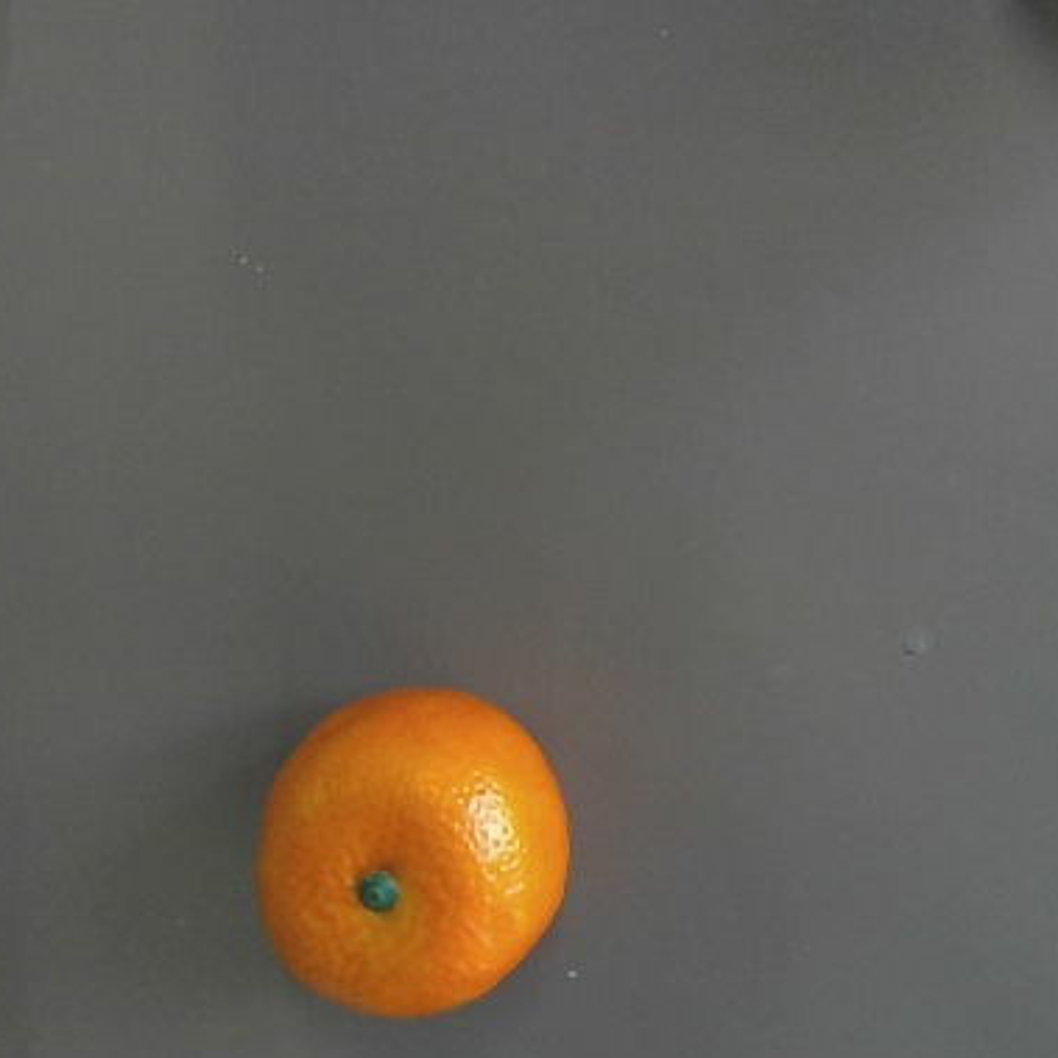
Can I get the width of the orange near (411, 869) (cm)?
Around 7.0cm, I'd say.
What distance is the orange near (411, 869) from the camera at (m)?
0.284m from the camera.
